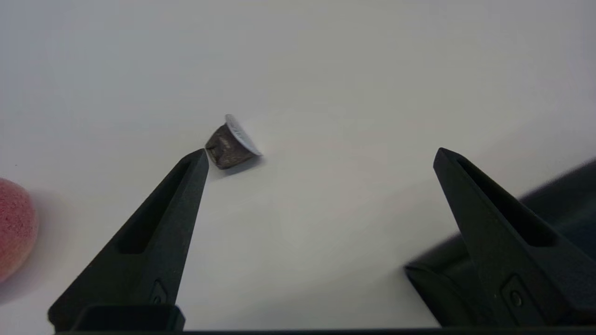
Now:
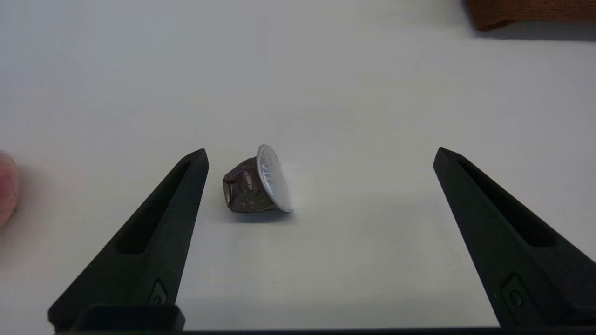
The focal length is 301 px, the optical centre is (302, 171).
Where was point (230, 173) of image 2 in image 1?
[209, 142]
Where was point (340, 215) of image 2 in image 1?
[296, 149]
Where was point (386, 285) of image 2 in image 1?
[339, 184]
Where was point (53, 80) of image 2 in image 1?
[10, 113]
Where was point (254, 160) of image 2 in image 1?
[225, 126]
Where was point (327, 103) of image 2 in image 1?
[260, 71]
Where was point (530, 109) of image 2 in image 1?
[403, 39]
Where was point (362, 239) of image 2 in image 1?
[316, 160]
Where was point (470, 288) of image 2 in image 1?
[391, 168]
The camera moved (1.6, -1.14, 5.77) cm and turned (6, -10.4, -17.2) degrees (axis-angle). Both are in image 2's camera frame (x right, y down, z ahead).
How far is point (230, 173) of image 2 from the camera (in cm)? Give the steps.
Match in image 1: (209, 142)
Lens distortion: small
With the camera's turn undone = (209, 142) rotated by (-6, 10.4, 17.2) degrees = (273, 157)
Parallax in x = 273 - 230 = 43 px
Pixels from centre = 273 - 302 = -29 px
Depth = (focal length · move right - pixels from centre · move ahead) / parallax = (301 · 1.6 - (-29) · 5.77) / 43 = (481.6 - (-167.33)) / 43 = 648.93 / 43 = 15.1 cm
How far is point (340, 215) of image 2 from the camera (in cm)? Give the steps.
Match in image 1: (296, 149)
Lens distortion: small
With the camera's turn undone = (296, 149) rotated by (-6, 10.4, 17.2) degrees = (352, 188)
Parallax in y = 188 - 215 = -27 px
Pixels from centre = 188 - 171 = 17 px
Depth = (focal length · move down - pixels from centre · move ahead) / parallax = (301 · (-1.14) - 17 · 5.77) / (-27) = (-343.14 - 98.09) / (-27) = -441.23 / (-27) = 16.3 cm
